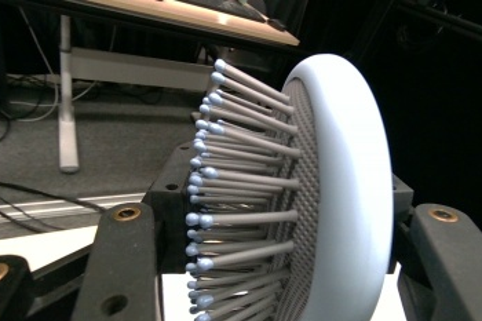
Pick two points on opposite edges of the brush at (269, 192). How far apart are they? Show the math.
True span ≈ 5.0 cm
Endpoints: (189, 193), (390, 191)
Apparent span = √((390 - 189)² + (193 - 191)²) = 201 px
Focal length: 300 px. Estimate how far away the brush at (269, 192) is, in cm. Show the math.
Depth = focal length × true span / apparent span = 300 × 5.0 / 201 = 7.5 cm
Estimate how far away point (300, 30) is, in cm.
132.0
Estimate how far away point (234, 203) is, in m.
0.088
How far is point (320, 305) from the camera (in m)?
0.066
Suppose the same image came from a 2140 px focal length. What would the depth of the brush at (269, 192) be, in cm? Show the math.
Depth = focal length × true span / apparent span = 2140 × 5.0 / 201 = 53.2 cm
